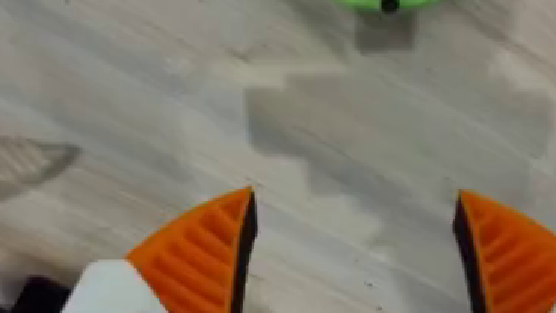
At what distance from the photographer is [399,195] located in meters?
0.316

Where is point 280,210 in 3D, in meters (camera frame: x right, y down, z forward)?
(0.002, 0.033, 0.330)

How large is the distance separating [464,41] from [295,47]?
85 millimetres

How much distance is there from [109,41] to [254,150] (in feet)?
0.299

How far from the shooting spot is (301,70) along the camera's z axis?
0.947 ft

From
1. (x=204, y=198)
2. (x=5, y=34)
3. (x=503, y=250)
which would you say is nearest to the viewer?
(x=503, y=250)

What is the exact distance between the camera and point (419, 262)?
0.337 m

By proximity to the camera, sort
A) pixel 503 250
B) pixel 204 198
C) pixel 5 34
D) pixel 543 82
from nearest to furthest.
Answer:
1. pixel 503 250
2. pixel 543 82
3. pixel 5 34
4. pixel 204 198

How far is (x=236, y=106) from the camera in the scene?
0.302 m

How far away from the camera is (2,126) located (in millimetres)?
324

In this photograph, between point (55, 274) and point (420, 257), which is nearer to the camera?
point (420, 257)

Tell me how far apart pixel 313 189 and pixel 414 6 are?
0.116 meters

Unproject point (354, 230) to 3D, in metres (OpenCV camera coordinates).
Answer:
(0.046, 0.045, 0.331)

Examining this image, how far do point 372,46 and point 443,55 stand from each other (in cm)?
3.6

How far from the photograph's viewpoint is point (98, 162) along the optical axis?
12.90 inches

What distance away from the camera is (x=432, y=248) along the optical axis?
332 millimetres

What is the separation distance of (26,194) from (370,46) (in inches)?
8.59

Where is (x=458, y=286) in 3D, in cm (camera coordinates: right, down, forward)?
(11.7, 8.4, 34.3)

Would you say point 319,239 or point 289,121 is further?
point 319,239

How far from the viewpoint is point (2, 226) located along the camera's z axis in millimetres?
356

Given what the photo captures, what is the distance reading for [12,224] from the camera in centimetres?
35.5

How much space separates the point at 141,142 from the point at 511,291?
0.810 ft

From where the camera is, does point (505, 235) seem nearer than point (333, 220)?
Yes
